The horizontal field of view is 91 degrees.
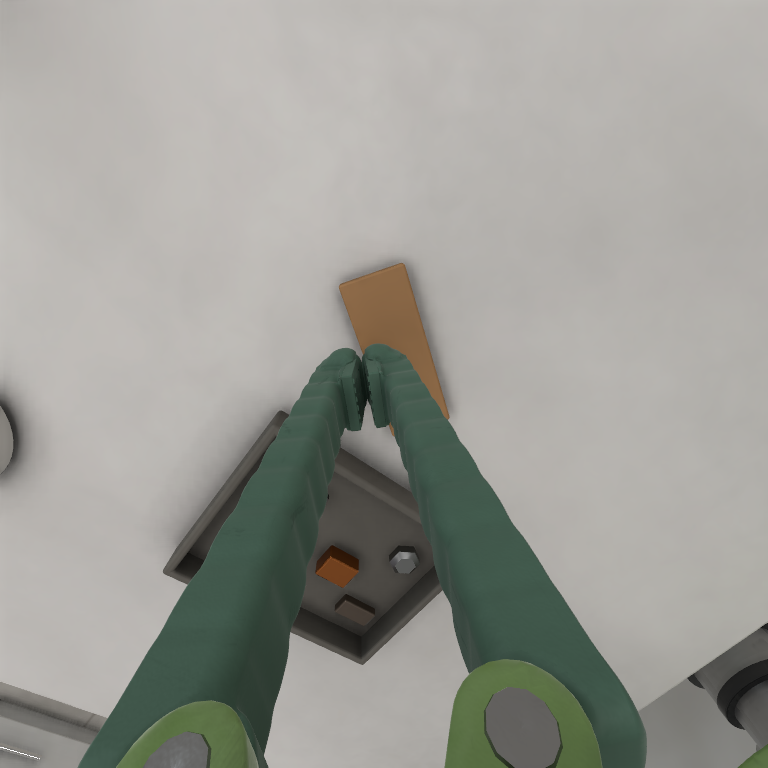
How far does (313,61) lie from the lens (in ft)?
0.760

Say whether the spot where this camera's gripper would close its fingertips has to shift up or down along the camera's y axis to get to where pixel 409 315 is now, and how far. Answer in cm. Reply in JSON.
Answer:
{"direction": "up", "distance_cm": 4.8}

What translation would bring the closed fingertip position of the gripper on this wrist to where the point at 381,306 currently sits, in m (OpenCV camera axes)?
(0.010, -0.054, 0.041)

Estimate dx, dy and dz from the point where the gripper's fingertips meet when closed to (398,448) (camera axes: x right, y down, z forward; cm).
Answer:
(2.5, 5.9, 9.7)

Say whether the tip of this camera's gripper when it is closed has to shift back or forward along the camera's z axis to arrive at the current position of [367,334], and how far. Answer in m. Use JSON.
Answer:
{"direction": "forward", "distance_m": 0.048}

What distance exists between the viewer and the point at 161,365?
0.293 m

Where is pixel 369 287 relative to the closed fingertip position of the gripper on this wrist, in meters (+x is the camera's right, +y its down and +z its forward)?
(0.002, -0.067, 0.036)

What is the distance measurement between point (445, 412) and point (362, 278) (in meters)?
0.125

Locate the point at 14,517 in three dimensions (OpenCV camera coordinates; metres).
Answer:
(-0.328, 0.118, 0.334)

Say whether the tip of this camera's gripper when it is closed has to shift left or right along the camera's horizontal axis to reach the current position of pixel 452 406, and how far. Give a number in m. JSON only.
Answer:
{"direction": "right", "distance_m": 0.070}

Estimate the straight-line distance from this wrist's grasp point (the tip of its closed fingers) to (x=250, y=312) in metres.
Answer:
0.113

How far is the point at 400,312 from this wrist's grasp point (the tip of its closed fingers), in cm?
7.1

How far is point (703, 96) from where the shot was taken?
0.250 metres

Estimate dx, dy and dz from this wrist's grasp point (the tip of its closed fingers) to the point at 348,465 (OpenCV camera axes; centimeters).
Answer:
(-1.7, 6.9, 7.5)

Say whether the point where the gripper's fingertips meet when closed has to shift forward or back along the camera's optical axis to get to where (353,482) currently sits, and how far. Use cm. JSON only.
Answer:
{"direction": "forward", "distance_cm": 7.2}

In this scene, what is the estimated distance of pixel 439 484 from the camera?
4.13 inches

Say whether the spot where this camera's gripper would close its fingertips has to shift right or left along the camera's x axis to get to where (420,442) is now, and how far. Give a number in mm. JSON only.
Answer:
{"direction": "right", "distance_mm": 24}

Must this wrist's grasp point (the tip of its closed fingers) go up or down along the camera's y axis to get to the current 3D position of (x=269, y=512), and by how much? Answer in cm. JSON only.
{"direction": "down", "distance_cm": 3.7}

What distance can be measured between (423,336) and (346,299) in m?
0.063

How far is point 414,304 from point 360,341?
0.048 meters
